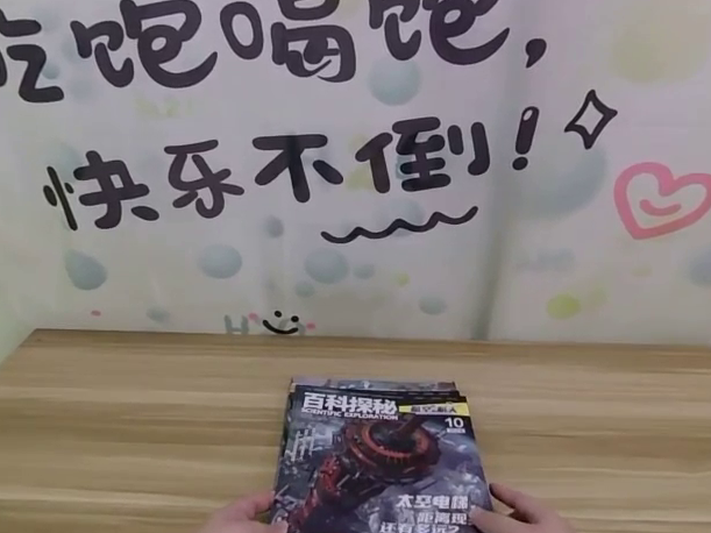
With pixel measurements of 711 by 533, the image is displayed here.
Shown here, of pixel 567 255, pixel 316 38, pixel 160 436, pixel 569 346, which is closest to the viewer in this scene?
pixel 316 38

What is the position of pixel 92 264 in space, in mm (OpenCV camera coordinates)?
(-358, -3, 748)

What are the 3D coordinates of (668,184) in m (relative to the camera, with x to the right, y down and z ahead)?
(0.398, -0.115, 0.713)

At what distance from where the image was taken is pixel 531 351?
2.733ft

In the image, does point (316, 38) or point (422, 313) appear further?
point (422, 313)

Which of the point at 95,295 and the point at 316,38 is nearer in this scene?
the point at 316,38

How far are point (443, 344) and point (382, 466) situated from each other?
28.7 cm

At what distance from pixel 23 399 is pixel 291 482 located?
37.3 cm

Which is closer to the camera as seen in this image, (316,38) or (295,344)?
(316,38)

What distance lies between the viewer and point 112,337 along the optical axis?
837 millimetres

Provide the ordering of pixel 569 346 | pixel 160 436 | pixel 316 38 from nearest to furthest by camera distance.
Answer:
pixel 316 38 < pixel 160 436 < pixel 569 346

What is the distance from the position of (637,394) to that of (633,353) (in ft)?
0.336

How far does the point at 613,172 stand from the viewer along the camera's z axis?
70.9cm

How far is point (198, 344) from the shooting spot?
0.829 meters

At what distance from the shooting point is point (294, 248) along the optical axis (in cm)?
75.4

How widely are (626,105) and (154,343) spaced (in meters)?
0.727

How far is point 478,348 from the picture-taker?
0.835m

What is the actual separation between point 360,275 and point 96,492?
0.408m

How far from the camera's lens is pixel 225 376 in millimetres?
752

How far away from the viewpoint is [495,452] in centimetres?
63.5

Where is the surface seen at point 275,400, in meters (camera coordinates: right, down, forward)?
(-0.101, 0.183, 0.711)

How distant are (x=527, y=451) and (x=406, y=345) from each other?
0.246 metres

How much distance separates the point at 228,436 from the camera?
0.654 meters
